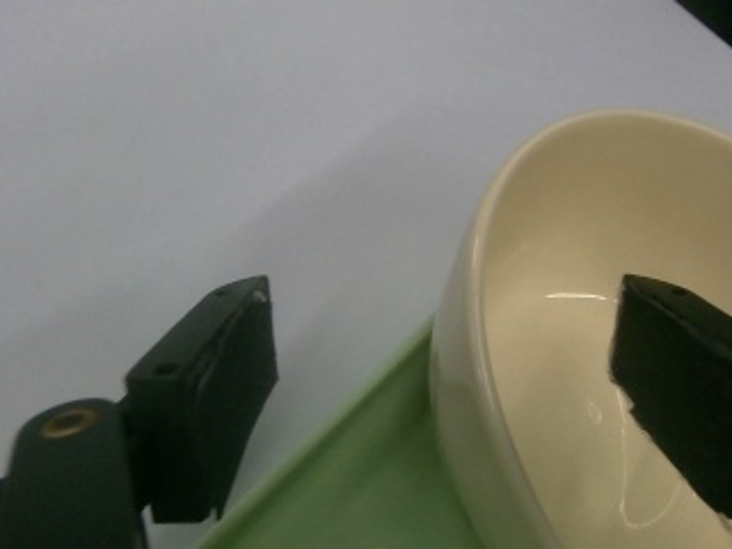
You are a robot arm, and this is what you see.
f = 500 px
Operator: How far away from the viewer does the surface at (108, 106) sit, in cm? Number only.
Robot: 15.4
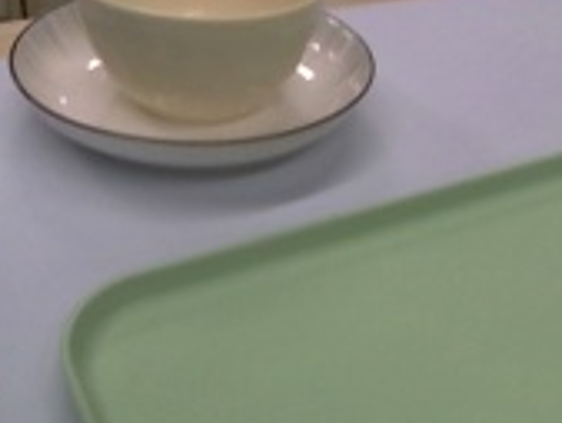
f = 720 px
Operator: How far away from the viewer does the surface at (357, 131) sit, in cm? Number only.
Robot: 37.6
